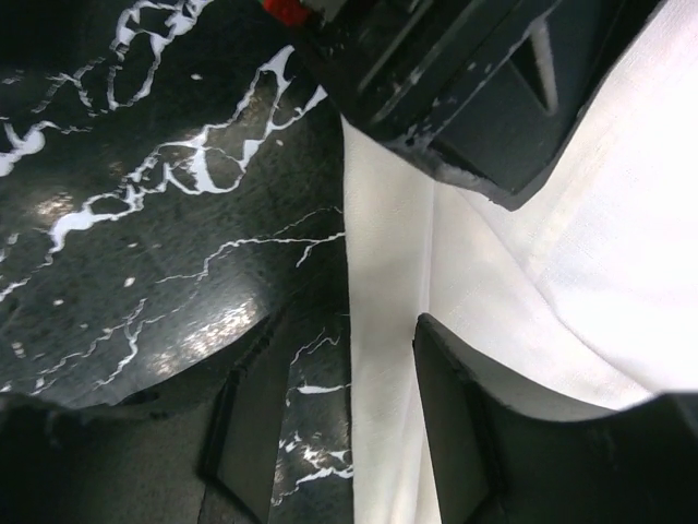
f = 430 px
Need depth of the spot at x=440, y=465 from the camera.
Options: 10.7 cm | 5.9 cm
10.7 cm
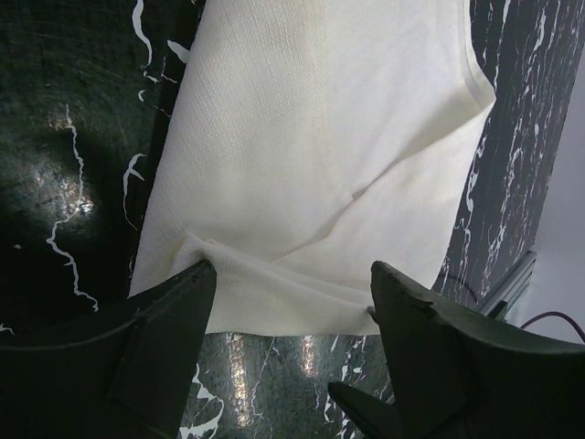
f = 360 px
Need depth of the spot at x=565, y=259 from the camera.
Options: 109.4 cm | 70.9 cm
70.9 cm
